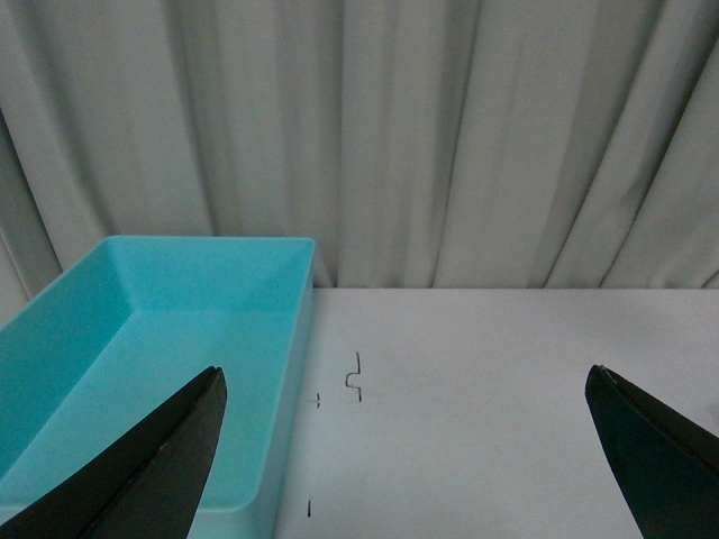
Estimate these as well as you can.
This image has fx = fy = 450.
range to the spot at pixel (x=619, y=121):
47.3 cm
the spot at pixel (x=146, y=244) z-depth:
50.1 cm
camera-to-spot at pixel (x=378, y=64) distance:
43.3 cm
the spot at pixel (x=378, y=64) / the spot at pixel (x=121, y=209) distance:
34.2 cm
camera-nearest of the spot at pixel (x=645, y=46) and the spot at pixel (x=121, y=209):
the spot at pixel (x=645, y=46)
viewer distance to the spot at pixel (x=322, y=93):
45.6 cm
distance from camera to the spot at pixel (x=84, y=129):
47.8 cm
